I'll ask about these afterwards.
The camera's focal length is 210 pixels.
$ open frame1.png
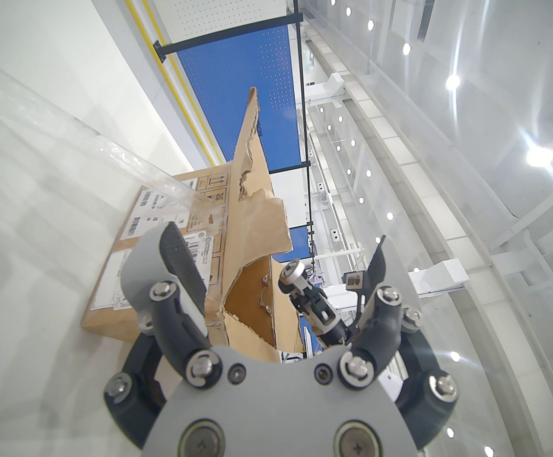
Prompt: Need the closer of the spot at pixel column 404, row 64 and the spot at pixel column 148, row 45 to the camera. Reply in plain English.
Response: That would be the spot at pixel column 148, row 45.

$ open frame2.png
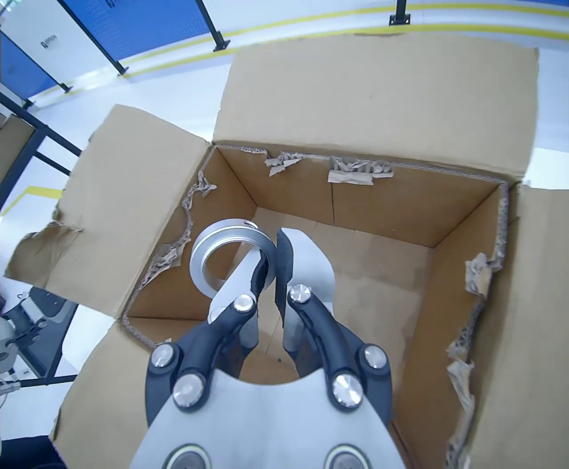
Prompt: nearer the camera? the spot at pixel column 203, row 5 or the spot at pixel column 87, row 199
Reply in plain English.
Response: It looks like the spot at pixel column 87, row 199 is nearer.

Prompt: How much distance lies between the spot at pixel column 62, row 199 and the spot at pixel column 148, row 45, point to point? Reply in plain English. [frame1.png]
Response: Roughly 6.5 ft in a straight line.

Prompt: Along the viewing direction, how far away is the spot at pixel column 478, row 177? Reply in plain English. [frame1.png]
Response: About 14.1 ft.

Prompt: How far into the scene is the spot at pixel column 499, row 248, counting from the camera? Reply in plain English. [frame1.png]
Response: Its depth is about 14.1 ft.

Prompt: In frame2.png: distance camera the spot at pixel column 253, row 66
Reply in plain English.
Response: It's about 0.8 ft away.

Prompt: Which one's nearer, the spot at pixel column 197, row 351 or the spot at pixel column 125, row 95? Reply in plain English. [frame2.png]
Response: Should be the spot at pixel column 197, row 351.

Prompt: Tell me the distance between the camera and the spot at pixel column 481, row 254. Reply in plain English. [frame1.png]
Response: I'd estimate 14.3 ft.

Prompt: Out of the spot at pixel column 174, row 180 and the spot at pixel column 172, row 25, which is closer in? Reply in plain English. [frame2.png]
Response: The closer one is the spot at pixel column 174, row 180.

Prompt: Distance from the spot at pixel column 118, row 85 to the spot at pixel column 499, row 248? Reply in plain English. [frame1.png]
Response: Roughly 21.4 ft in a straight line.

